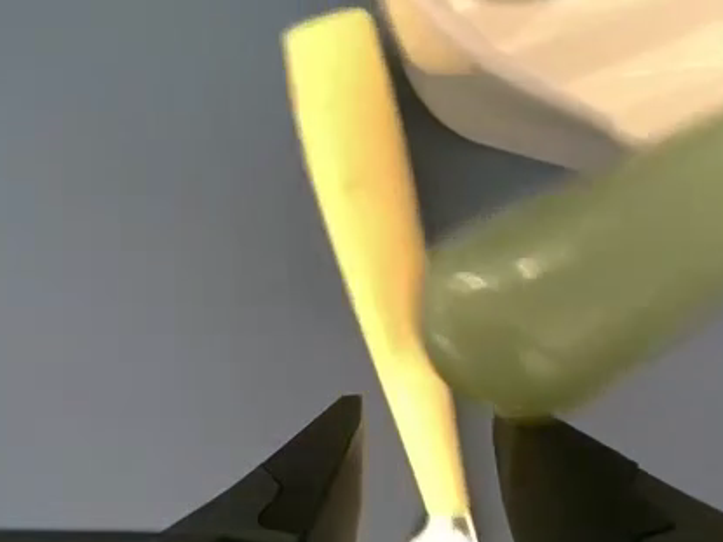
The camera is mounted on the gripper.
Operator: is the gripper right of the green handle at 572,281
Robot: no
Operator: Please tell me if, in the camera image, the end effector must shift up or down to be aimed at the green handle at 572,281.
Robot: up
